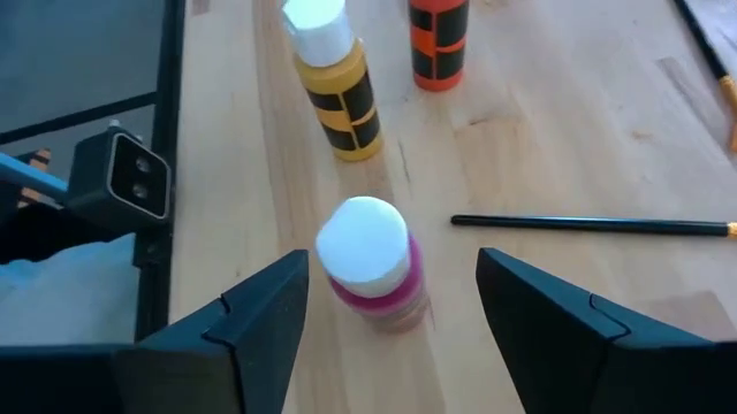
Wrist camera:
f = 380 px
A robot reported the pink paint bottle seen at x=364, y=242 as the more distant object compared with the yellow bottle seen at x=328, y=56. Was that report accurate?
no
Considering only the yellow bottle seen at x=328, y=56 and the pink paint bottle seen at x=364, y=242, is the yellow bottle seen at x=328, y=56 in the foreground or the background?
the background
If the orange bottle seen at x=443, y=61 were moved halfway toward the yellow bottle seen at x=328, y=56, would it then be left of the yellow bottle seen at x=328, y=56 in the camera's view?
no
